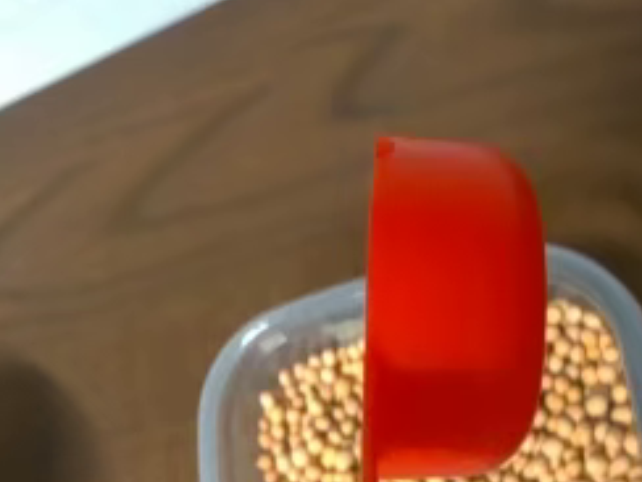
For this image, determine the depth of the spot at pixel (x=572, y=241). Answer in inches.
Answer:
13.4 in
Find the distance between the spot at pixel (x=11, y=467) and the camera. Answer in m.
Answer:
0.441 m
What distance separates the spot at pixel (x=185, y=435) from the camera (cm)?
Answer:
39.7 cm
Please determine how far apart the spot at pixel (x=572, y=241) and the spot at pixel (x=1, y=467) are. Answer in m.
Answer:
0.310 m
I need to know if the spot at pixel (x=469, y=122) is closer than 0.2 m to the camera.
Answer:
no
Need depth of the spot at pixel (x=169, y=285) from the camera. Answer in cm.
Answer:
43.1 cm
